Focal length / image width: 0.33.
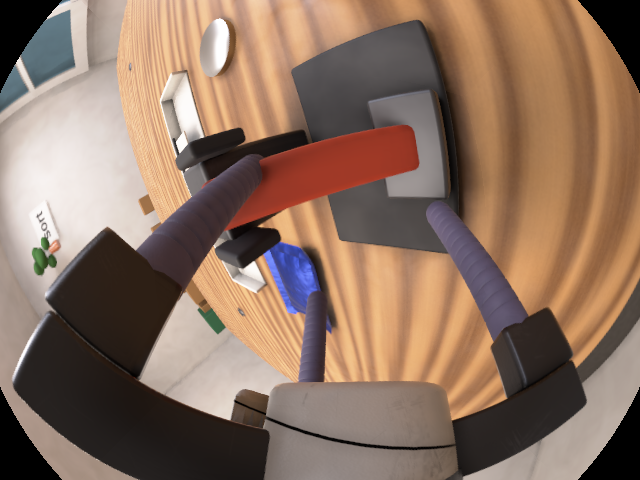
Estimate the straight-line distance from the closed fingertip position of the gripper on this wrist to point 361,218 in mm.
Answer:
57

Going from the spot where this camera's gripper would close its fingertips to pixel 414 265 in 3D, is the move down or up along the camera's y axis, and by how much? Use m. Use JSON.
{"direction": "down", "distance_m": 0.032}

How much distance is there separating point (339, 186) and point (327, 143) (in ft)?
0.08

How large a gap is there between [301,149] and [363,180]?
0.04m

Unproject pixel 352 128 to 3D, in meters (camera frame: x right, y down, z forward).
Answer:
(0.025, -0.086, 0.148)

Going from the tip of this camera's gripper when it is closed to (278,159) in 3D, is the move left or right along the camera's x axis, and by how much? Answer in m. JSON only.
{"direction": "left", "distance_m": 0.033}

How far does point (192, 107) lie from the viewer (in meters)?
0.28

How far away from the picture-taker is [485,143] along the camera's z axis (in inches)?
4.10

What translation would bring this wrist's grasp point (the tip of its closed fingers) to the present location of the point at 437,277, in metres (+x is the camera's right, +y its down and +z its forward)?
(0.104, 0.044, 0.045)

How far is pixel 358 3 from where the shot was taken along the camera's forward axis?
8.8cm

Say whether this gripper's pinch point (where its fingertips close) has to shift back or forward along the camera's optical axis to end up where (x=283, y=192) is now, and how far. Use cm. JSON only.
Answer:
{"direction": "back", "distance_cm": 3.3}

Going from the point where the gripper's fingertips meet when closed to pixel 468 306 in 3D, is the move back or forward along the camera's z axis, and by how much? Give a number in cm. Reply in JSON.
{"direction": "forward", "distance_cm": 3.5}

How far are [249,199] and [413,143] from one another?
9.9 cm

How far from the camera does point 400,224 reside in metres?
0.17

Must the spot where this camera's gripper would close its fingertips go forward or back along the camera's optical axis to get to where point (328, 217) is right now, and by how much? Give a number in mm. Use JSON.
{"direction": "forward", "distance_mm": 96}

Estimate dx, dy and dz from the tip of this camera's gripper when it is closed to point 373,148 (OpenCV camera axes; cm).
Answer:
(1.7, -4.3, -3.4)

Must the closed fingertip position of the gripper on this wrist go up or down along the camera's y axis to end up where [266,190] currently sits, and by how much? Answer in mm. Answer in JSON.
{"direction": "up", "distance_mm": 19}

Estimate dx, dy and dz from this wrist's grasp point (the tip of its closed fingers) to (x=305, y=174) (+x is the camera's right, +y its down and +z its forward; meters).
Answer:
(-0.020, -0.027, -0.035)

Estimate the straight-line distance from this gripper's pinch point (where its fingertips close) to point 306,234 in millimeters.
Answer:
139

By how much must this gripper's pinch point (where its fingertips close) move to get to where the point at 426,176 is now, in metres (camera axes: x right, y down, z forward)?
(0.054, -0.033, -0.024)
